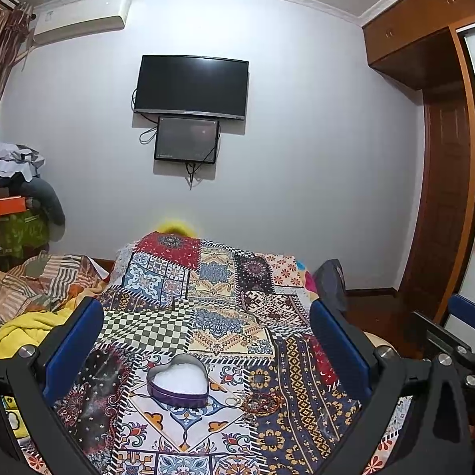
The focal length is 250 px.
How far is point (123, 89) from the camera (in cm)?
144.2
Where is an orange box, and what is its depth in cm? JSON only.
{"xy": [6, 206], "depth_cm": 114.0}
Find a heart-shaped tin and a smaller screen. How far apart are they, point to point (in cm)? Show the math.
Heart-shaped tin: at (177, 380), depth ~ 33.9 cm
Smaller screen: at (186, 139), depth ~ 147.6 cm
Offset across the image ~ 81.6 cm
Depth offset = 147.6 - 33.9 = 113.7 cm
Straight-line distance = sqrt(offset across the image**2 + depth offset**2) = sqrt(81.6**2 + 113.7**2) = 140.0 cm
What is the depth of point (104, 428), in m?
0.251
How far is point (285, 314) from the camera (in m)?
0.729
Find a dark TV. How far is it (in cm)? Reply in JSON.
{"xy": [191, 86], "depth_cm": 139.6}
